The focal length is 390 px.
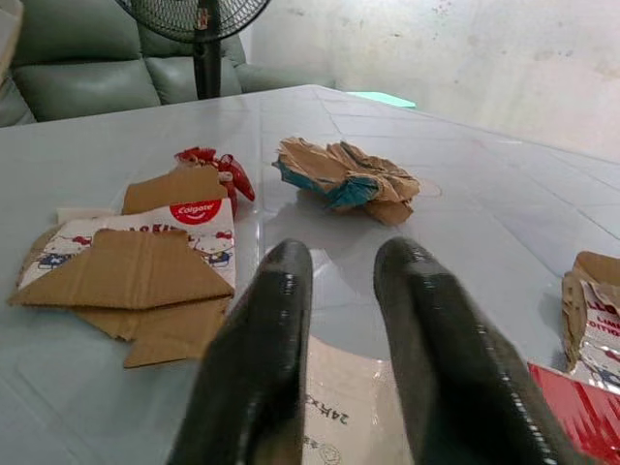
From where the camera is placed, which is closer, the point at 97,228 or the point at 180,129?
the point at 97,228

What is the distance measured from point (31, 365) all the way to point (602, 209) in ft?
1.708

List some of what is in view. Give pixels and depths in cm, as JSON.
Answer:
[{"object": "flat white paper slip", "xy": [339, 408], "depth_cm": 16.9}]

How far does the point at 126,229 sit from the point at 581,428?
260mm

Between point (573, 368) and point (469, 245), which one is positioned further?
point (469, 245)

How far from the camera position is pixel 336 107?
69.1cm

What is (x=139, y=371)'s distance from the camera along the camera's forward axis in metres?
0.173

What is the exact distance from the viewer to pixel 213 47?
838 mm

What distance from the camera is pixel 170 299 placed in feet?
0.647

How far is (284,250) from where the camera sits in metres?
0.097

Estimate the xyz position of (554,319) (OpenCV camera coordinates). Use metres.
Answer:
(0.155, 0.057, 0.249)

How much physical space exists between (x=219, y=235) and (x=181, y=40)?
717 mm

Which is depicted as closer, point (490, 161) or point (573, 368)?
point (573, 368)

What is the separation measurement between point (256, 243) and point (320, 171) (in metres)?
0.085

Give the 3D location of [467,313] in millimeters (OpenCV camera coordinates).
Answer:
(26, 14, 66)

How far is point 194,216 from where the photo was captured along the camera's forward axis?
26.0 centimetres

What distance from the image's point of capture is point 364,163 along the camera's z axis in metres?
0.372

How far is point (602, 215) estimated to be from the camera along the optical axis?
418 mm
